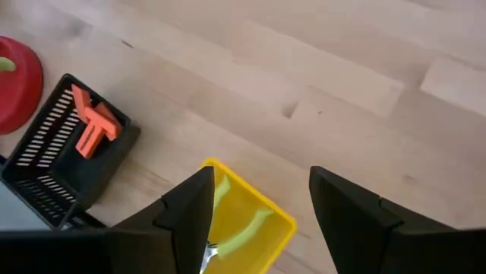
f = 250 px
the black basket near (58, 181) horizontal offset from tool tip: 10.5 inches to the left
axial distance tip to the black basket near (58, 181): 7.9 inches
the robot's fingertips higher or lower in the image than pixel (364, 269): higher
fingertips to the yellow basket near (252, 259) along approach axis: 4.8 inches
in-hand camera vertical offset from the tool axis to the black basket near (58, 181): 4.8 inches down
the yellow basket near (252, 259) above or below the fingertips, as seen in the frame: below
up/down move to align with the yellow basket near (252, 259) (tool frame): 7.0 inches down
